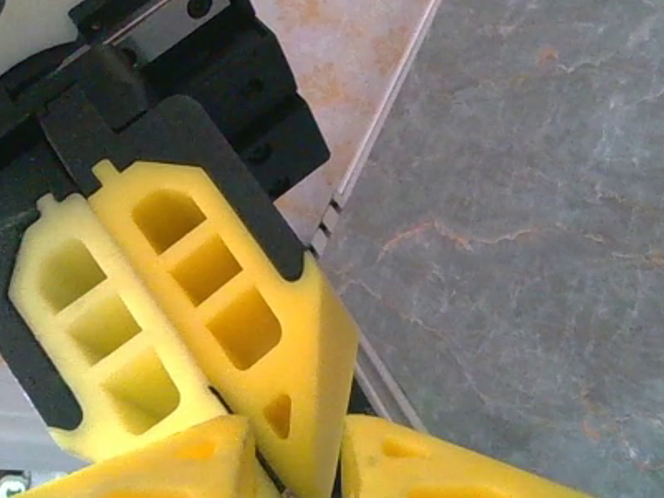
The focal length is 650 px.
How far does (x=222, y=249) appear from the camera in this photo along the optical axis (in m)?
0.11

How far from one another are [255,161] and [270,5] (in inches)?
21.24

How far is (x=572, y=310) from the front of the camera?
0.40 metres

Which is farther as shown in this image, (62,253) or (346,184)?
(346,184)

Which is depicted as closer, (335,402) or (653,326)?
(335,402)

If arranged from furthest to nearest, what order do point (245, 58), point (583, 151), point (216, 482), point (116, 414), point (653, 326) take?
point (583, 151) → point (653, 326) → point (245, 58) → point (116, 414) → point (216, 482)

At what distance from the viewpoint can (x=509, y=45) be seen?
1.652ft

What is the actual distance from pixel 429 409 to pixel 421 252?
126 millimetres

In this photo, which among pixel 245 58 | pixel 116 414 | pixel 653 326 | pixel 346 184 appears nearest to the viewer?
pixel 116 414

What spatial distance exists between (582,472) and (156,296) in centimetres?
33.2

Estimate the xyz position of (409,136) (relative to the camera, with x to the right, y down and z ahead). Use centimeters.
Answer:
(7.1, -10.4, 59.6)

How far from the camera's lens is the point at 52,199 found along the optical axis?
11.2 cm

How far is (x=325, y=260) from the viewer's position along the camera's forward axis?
68.1 cm

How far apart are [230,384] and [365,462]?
33mm

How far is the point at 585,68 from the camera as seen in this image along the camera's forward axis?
0.43 m

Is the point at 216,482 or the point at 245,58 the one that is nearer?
the point at 216,482

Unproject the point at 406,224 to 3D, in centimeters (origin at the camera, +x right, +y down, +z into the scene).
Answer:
(6.4, -2.2, 57.0)

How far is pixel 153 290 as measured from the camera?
0.11m

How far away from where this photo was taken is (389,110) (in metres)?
0.64

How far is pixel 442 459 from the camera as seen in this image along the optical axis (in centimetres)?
7.9

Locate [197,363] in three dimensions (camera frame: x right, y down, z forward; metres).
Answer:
(-0.022, 0.018, 0.105)

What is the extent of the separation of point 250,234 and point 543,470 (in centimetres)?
34.1

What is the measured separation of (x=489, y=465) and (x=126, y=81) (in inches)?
3.51
